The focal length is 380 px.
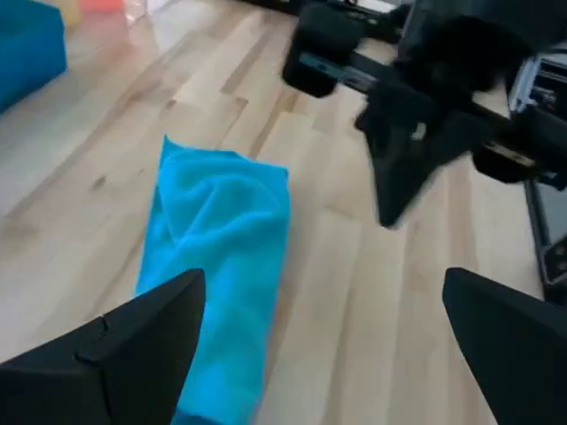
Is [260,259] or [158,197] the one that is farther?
[158,197]

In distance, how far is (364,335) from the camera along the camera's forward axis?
312mm

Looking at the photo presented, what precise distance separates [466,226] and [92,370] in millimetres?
418

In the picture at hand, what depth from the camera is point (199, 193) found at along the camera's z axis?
0.34 m

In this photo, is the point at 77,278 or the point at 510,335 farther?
the point at 77,278

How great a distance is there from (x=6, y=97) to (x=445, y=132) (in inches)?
17.51

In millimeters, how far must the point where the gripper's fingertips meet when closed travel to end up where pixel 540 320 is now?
52

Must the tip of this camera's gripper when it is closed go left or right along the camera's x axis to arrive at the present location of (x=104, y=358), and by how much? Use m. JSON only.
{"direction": "left", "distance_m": 0.041}

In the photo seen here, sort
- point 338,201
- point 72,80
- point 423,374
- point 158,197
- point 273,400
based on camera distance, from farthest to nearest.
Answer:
point 72,80 > point 338,201 > point 158,197 > point 423,374 > point 273,400

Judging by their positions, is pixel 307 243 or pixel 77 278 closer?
pixel 77 278

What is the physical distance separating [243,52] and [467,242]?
41.1 cm

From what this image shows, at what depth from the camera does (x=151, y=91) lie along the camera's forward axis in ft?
1.58

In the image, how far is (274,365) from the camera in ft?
0.94

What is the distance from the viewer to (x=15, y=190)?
356mm

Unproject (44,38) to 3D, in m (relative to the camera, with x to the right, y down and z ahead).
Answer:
(-0.267, -0.195, 0.432)

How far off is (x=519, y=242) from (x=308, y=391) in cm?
28.4

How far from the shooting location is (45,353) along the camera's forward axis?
6.1 cm

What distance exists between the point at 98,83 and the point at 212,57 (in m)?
0.16

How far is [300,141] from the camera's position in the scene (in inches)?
18.15

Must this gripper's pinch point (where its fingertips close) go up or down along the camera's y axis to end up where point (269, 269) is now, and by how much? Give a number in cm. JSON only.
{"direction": "down", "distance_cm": 2.8}

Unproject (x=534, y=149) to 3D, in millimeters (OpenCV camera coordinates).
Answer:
(160, -40, 238)

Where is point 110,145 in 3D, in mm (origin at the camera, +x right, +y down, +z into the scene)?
(-184, -71, 411)

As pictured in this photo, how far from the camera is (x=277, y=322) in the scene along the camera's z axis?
1.014 ft

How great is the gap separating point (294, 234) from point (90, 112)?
0.907 ft

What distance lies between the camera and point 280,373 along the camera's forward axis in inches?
11.19

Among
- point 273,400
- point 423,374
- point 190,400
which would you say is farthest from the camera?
point 423,374

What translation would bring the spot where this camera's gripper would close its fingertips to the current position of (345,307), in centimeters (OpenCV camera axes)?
(4.1, 6.1, 21.7)
